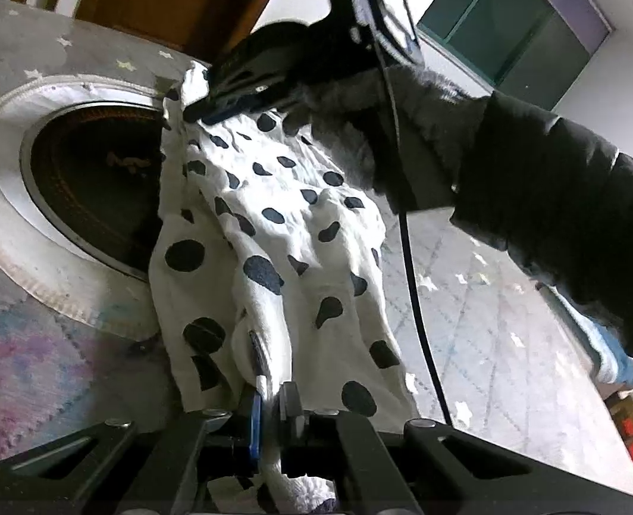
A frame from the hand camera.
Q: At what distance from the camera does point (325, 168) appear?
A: 0.443 m.
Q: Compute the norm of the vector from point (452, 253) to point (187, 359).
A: 0.415 m.
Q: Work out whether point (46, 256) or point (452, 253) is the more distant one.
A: Point (452, 253).
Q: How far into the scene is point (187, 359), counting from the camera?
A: 0.197 m.
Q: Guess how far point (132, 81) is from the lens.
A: 0.404 m.
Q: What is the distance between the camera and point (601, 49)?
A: 3.143 m.
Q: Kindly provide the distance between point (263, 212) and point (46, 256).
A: 0.164 m.
